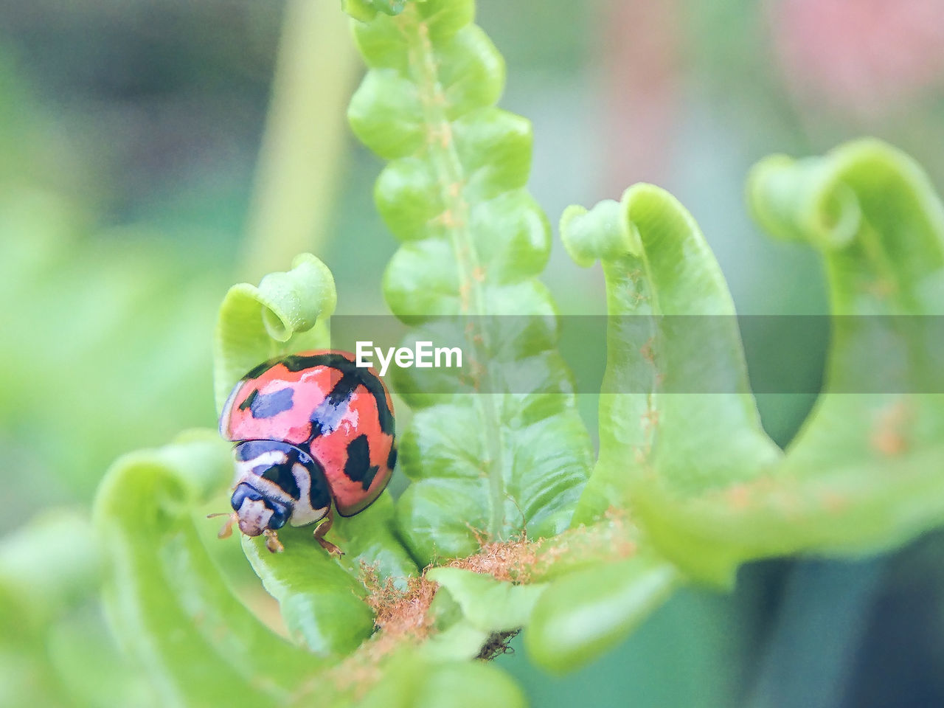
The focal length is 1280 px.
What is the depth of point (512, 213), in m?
0.036
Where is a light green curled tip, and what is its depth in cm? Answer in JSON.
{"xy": [272, 319], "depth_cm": 3.5}
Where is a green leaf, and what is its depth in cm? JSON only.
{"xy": [666, 368], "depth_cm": 3.2}
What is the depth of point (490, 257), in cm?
3.6
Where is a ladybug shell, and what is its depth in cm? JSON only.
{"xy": [320, 419], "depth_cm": 3.9}
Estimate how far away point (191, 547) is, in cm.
2.9
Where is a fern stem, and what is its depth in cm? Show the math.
Position in the image: (460, 246)
Endpoints: (411, 5), (501, 537)
Apparent size = sqrt((501 - 411)^2 + (537 - 5)^2) = 540 px
Actual size: about 1.5 cm
Distance from the camera = focal length * actual size / apparent size = 1280 * 1.5 / 540 = 3.6 cm
